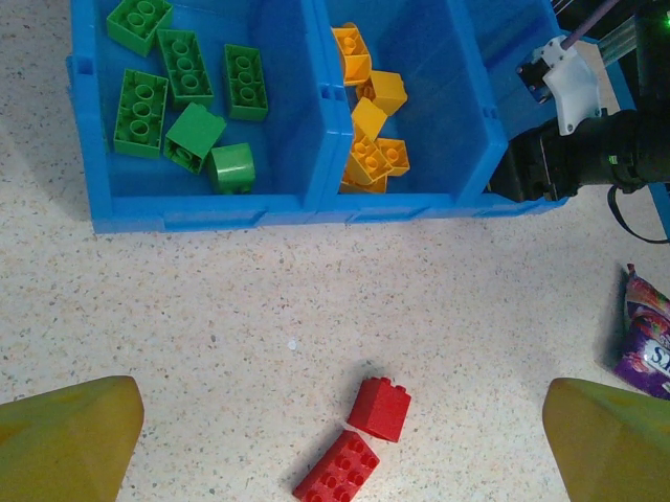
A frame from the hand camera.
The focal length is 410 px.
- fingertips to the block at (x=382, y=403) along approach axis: 17 cm
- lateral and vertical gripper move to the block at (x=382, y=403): right 3 cm and down 18 cm
